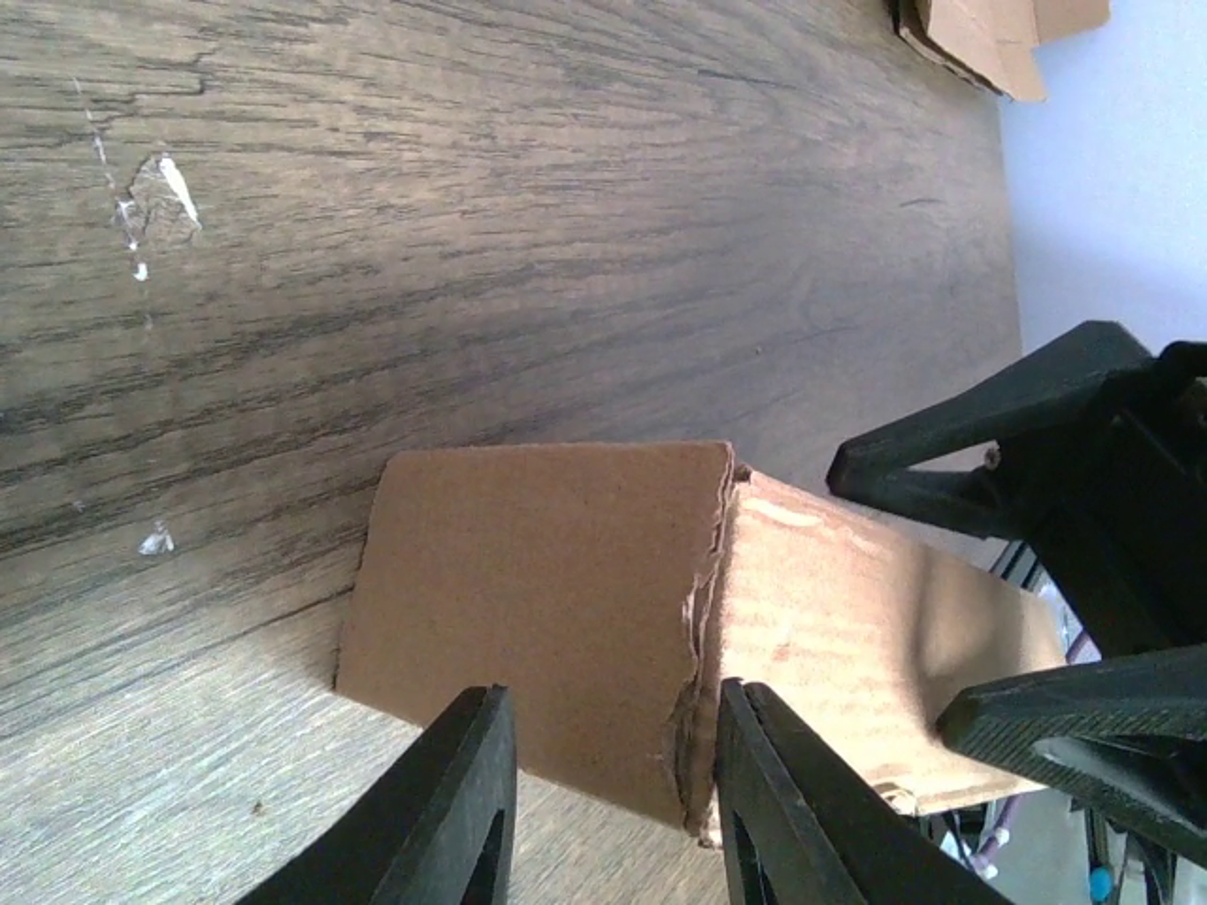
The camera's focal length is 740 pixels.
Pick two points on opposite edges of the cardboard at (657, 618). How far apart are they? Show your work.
Actual span ≈ 11.9 cm
Opposite edges: (374, 512), (932, 722)
Apparent span = √((932 − 374)² + (722 − 512)²) = 596 px
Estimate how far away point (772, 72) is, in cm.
29.9
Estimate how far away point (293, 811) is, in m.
0.145
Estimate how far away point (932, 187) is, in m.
0.442
